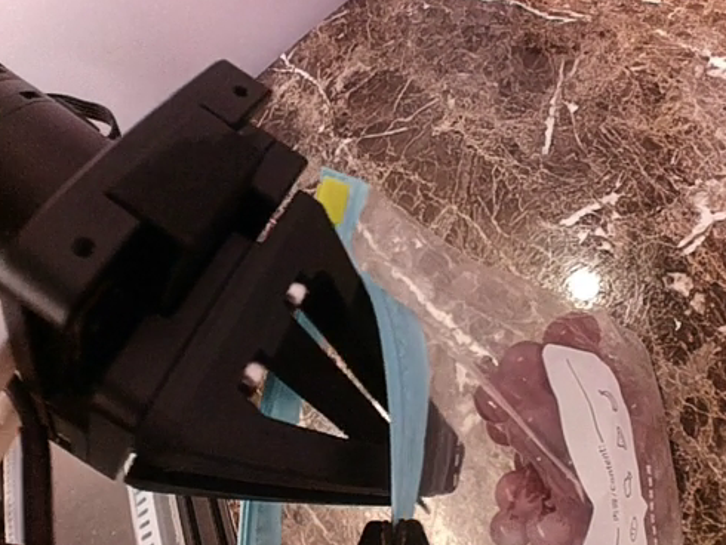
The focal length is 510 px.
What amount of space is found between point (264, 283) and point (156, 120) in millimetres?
39

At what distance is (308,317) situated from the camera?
12.4 cm

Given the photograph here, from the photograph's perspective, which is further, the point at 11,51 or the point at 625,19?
the point at 11,51

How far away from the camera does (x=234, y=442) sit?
8.8 centimetres

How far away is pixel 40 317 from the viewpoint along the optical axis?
0.193ft

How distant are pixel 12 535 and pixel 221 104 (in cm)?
75.5

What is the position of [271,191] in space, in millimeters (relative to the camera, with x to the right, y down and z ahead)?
(-17, -15, 93)

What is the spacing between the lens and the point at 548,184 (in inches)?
11.72

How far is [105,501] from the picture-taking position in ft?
1.40

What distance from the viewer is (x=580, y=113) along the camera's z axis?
0.30 metres

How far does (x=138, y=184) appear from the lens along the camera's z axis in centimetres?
7.1

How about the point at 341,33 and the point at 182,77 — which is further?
the point at 182,77

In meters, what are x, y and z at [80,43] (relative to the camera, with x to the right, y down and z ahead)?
(-0.354, -0.284, 0.523)

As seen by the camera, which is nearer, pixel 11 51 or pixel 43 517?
pixel 43 517

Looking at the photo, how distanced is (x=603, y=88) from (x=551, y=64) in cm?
5.0

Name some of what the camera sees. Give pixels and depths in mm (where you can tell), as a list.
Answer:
- white label (599, 505)
- teal strip (406, 372): 117 mm

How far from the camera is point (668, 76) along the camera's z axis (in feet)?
0.90

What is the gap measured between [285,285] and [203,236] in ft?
0.10
